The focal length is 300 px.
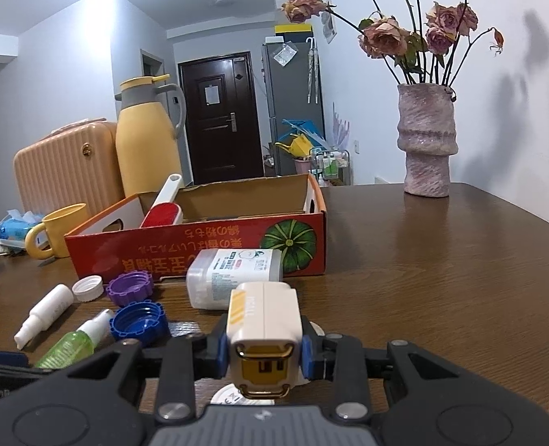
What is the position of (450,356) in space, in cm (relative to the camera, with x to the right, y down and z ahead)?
(13.5, 9.8, 18.4)

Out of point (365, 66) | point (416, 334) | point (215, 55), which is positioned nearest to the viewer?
point (416, 334)

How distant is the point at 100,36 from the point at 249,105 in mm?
2667

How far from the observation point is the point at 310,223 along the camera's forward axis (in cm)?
30.2

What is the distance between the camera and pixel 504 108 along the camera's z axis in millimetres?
504

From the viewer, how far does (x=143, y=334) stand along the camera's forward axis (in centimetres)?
21.9

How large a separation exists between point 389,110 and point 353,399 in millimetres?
1467

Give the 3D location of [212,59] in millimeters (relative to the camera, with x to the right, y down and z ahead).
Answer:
(-955, -2666, 4294)

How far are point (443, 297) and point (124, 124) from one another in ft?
2.103

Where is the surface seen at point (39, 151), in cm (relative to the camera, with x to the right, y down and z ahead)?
(-55.3, -18.7, 54.3)

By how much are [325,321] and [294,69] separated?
122.91 inches

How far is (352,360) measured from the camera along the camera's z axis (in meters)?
0.078

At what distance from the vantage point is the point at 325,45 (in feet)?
7.644

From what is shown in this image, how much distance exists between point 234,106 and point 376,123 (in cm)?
353.6

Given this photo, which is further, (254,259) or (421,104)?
(421,104)

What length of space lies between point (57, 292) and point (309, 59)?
10.388 feet

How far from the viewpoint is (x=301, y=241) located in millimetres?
310

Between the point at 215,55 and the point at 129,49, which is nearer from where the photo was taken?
the point at 129,49

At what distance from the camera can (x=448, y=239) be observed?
38.1cm

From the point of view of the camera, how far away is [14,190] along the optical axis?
2638mm

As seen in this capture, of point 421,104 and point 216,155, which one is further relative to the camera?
point 216,155

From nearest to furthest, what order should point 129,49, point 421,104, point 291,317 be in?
1. point 291,317
2. point 421,104
3. point 129,49

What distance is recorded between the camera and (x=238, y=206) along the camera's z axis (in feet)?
1.756
